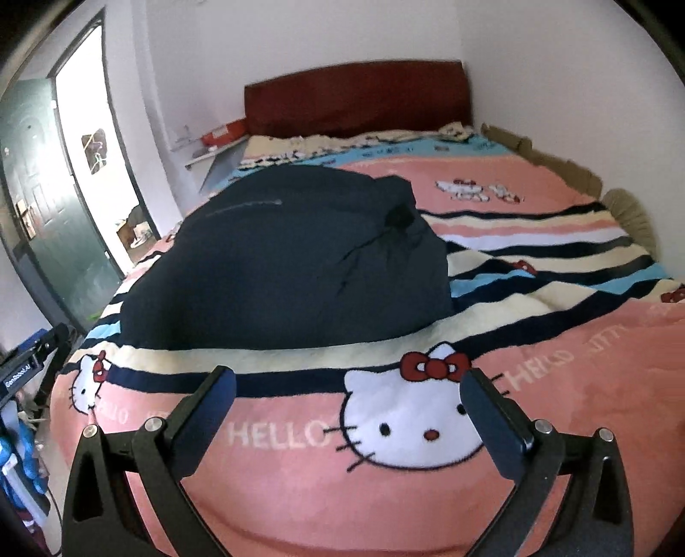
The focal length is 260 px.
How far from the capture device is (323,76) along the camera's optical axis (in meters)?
1.205

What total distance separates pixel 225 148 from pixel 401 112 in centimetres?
107.4

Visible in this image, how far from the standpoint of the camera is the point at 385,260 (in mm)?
283

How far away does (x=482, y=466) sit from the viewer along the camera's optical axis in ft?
0.517

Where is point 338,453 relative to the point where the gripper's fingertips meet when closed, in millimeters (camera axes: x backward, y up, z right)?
(-68, -101, -9)

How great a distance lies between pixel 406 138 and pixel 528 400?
4.448ft

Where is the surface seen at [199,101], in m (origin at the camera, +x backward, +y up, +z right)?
(-1.205, 1.268, -0.986)

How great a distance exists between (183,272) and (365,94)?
1540mm

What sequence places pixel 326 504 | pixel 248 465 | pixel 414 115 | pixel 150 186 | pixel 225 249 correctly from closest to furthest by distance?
pixel 326 504 → pixel 248 465 → pixel 225 249 → pixel 150 186 → pixel 414 115

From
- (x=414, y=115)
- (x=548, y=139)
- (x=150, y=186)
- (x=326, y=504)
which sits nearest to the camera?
(x=326, y=504)

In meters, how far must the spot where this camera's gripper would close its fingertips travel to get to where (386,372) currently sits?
0.156

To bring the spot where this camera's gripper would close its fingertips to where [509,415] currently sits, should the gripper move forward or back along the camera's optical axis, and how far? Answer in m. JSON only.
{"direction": "back", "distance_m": 0.062}

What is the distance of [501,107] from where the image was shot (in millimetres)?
936

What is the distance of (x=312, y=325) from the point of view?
0.286 metres

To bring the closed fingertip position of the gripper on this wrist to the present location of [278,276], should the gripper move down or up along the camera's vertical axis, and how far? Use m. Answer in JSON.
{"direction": "up", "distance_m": 0.054}

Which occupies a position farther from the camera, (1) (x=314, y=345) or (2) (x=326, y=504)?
(1) (x=314, y=345)

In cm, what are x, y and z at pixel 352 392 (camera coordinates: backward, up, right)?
(-25.2, -10.0, 0.5)

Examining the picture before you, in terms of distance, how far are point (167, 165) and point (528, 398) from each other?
166.4cm

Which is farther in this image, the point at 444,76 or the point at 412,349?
the point at 444,76

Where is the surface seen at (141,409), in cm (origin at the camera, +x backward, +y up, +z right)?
(-25.2, -15.9, -28.1)

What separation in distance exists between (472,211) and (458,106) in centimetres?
124.7

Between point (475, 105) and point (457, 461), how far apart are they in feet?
6.000

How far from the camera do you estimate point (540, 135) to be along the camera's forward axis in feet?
2.350

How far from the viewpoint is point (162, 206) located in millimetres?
1201

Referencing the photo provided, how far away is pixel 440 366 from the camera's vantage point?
25.8 cm

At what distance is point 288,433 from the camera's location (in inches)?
8.65

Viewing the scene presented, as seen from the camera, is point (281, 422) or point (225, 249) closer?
point (281, 422)
